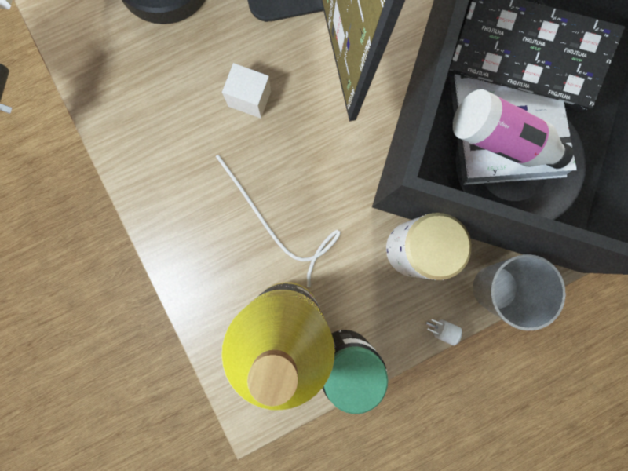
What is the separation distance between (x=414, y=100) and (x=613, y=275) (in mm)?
1198

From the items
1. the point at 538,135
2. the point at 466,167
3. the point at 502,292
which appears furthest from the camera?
the point at 502,292

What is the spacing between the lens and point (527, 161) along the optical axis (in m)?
0.472

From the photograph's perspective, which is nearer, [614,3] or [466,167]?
[466,167]

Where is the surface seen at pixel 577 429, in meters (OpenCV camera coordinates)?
(0.796, 0.585, 1.299)

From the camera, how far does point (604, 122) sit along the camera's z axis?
59.6 cm

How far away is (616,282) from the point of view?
4.366ft

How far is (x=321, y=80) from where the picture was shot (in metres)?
0.588

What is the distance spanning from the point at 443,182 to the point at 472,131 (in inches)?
5.89

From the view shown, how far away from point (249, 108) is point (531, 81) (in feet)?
1.157

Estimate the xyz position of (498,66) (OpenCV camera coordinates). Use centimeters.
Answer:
(22.8, -20.8, 52.9)

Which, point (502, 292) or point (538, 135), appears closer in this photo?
point (538, 135)

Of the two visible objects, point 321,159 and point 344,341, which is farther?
point 321,159

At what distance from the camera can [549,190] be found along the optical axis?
1.900ft

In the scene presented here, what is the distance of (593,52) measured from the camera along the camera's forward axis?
1.686ft

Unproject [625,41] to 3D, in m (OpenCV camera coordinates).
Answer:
(0.438, -0.272, 0.605)

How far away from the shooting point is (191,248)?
568mm

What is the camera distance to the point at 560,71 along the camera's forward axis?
0.521 meters

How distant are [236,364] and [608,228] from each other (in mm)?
498

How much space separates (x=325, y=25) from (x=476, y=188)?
30.3 centimetres

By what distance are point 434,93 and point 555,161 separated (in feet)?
0.598

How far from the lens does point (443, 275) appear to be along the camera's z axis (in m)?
0.467

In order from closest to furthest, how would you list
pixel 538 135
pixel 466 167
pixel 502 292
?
pixel 538 135 < pixel 466 167 < pixel 502 292
